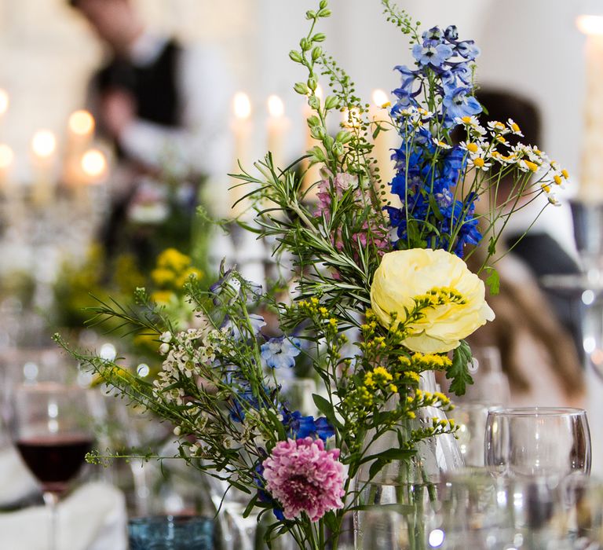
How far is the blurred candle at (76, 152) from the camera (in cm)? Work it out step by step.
Endpoints: (82, 109), (74, 188)
Real size ≈ 23.6 cm
Apparent size = √((82 − 74)² + (188 − 109)²) = 79 px
Focal length ≈ 1850 px
Depth = focal length × real size / apparent size = 1850 × 23.6 / 79 = 552.7 cm
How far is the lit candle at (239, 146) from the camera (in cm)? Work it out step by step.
Endpoints: (242, 91), (239, 214)
Real size ≈ 15.6 cm
Apparent size = √((242 − 239)² + (214 − 91)²) = 123 px
Depth = focal length × real size / apparent size = 1850 × 15.6 / 123 = 234.6 cm
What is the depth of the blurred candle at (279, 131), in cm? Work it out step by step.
Endpoints: (277, 95), (277, 167)
Real size ≈ 8.3 cm
Apparent size = 167 − 95 = 72 px
Depth = focal length × real size / apparent size = 1850 × 8.3 / 72 = 213.3 cm
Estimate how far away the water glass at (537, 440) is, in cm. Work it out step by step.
Endpoints: (484, 440), (590, 440)
Real size ≈ 8.0 cm
Apparent size = 590 − 484 = 106 px
Depth = focal length × real size / apparent size = 1850 × 8.0 / 106 = 139.6 cm
